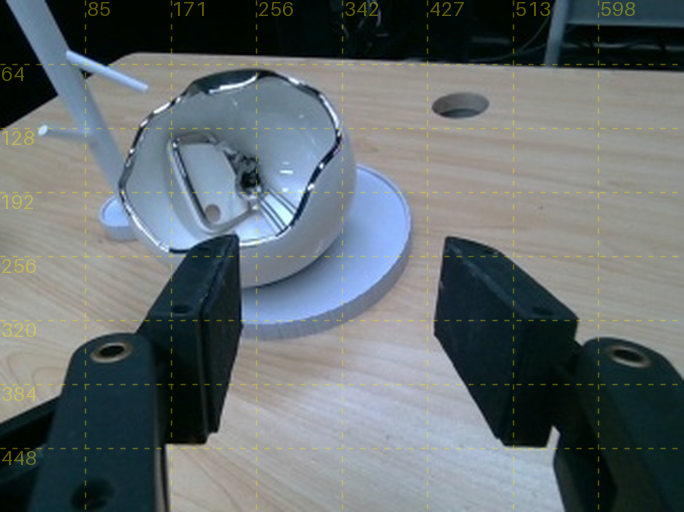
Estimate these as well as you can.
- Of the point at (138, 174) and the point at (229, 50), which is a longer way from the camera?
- The point at (229, 50), by depth.
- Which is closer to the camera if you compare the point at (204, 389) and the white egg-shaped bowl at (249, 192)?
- The point at (204, 389), by the look of it.
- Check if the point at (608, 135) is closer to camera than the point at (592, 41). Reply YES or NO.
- YES
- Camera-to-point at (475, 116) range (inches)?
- Somewhere near 17.4 in.
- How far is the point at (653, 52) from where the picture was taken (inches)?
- The depth is 67.3 in.
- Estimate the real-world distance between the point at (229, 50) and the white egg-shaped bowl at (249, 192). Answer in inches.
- It comes to 52.2 in.
